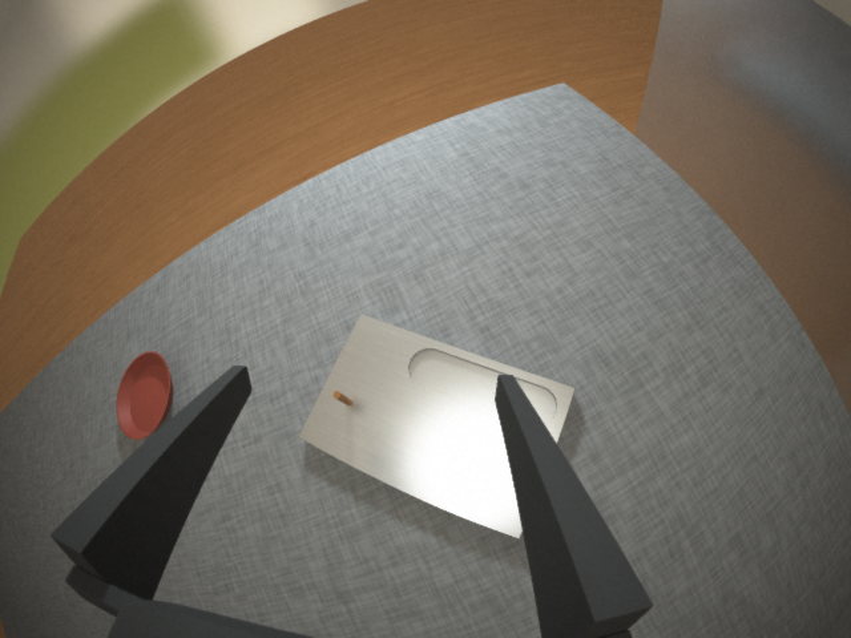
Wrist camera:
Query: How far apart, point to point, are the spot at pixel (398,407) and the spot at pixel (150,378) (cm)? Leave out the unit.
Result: 25.6
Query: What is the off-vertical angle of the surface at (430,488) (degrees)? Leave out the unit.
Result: 90
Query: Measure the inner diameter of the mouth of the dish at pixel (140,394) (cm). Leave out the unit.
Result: 8.3
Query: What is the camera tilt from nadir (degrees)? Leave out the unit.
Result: 27
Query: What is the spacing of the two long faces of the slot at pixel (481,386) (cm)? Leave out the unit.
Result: 2.7
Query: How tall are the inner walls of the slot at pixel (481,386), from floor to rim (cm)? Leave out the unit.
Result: 0.4
